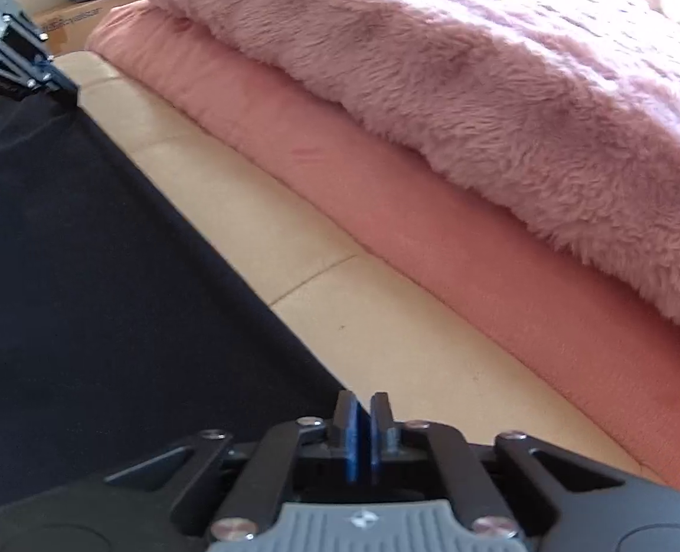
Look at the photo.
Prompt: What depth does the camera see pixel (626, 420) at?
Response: Around 0.177 metres.

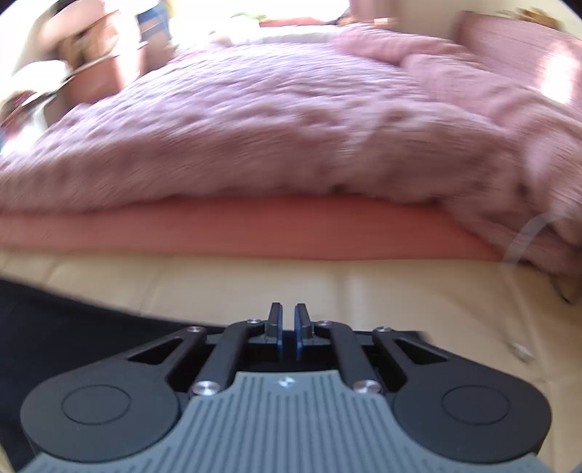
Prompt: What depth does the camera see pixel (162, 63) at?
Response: Around 1.535 metres.

